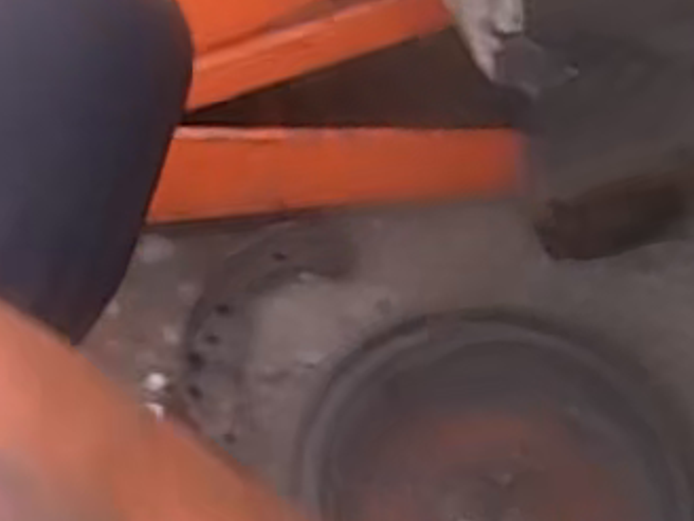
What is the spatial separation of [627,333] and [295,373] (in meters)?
0.212

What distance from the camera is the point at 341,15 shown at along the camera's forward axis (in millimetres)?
693

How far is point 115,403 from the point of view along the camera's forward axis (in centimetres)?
32.0

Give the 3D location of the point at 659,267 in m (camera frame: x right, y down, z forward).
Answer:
(0.197, 0.006, 0.859)

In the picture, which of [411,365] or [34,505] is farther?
[411,365]

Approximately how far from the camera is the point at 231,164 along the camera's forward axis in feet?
2.490

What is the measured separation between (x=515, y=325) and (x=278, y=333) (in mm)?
148

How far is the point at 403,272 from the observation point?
841 millimetres

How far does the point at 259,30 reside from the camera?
69.5 centimetres

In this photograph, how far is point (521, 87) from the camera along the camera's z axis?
49.6cm

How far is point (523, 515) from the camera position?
756 millimetres

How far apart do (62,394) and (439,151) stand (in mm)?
499

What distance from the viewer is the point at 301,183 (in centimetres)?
77.7

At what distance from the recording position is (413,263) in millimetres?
842

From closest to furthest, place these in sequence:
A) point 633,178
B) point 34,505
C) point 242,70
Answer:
point 34,505 < point 242,70 < point 633,178

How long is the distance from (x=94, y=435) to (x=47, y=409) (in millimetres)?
16

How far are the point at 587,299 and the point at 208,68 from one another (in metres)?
0.302

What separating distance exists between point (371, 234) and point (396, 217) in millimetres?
20

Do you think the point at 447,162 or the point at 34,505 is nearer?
the point at 34,505

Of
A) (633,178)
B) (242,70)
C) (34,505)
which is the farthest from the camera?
(633,178)

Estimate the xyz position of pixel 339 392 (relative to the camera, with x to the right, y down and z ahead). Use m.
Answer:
(-0.005, 0.079, 0.760)

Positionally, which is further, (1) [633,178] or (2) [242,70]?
(1) [633,178]

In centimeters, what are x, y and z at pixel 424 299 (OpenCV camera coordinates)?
(4.9, 2.6, 84.3)
